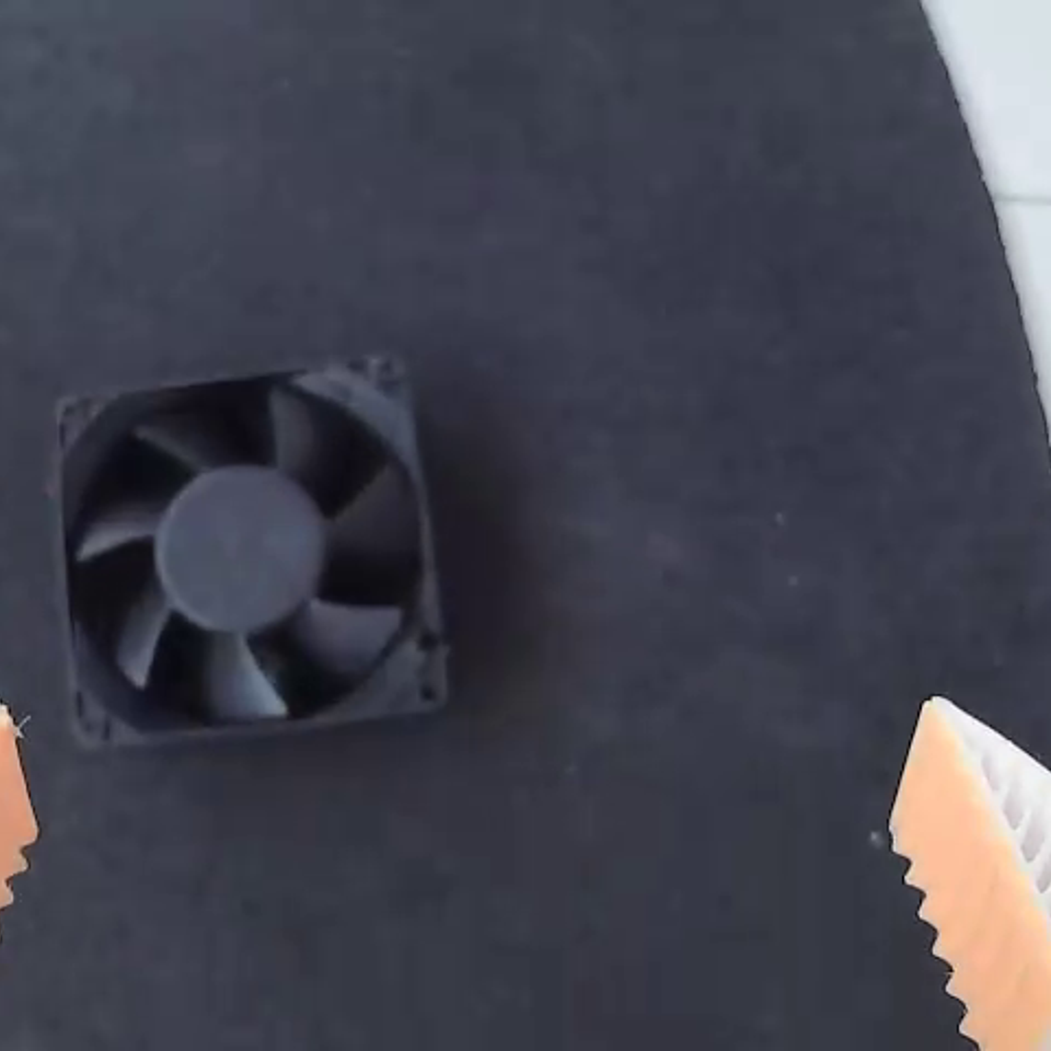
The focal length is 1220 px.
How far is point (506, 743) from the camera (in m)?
0.32
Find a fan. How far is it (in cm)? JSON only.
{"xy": [246, 530], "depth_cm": 29.4}
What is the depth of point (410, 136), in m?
0.35
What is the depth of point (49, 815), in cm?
30.8
